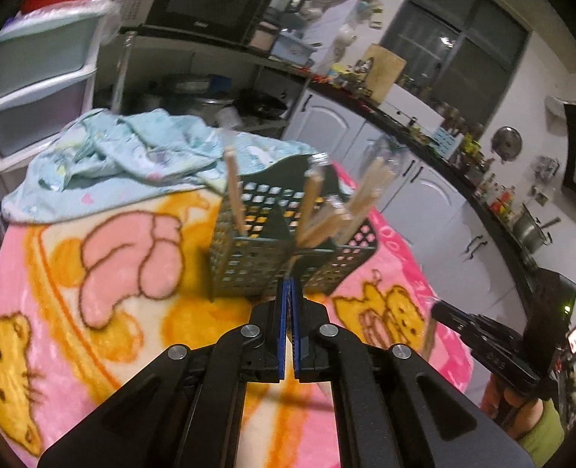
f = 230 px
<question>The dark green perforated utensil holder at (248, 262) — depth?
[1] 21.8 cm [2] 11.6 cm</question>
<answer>[1]</answer>
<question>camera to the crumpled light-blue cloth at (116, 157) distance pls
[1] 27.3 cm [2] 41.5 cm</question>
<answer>[1]</answer>
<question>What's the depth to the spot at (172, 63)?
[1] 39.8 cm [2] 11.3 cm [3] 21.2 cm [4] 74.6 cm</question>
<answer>[4]</answer>
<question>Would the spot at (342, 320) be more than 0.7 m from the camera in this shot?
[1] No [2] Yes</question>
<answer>[1]</answer>
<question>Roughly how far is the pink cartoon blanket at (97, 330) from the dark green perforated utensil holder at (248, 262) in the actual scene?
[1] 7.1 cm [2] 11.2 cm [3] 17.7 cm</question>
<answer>[3]</answer>
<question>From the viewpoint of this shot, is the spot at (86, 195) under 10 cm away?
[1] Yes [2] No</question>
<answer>[2]</answer>
